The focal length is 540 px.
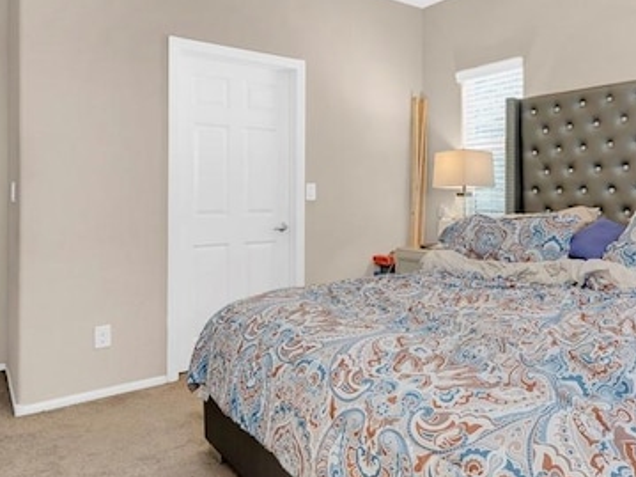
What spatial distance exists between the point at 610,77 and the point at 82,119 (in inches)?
117

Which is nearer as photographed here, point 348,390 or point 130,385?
point 348,390

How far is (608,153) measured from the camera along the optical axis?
9.33ft

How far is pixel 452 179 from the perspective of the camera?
11.1ft

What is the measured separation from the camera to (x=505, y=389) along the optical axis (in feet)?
3.71

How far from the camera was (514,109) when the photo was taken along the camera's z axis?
11.0ft

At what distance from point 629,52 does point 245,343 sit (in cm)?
257

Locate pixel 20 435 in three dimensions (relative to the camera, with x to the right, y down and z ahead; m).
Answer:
(-1.34, 0.89, 2.76)

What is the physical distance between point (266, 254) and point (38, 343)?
1390mm

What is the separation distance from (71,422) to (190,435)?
25.0 inches

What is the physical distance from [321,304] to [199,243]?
1.72 meters

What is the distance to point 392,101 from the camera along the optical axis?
13.5ft

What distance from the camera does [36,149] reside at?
297cm

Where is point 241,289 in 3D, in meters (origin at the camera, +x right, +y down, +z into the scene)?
(-0.48, 0.33, 3.73)

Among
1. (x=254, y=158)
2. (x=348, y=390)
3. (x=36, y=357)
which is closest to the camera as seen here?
(x=348, y=390)

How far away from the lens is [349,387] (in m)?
1.37

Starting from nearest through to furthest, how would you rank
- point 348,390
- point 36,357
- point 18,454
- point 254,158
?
point 348,390
point 18,454
point 36,357
point 254,158

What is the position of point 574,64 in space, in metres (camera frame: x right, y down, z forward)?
(1.57, -1.06, 3.07)

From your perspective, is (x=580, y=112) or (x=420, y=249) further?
(x=420, y=249)

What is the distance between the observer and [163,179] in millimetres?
3331

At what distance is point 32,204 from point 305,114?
1705 mm

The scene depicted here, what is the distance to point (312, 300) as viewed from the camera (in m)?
2.08

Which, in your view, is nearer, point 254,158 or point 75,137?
point 75,137
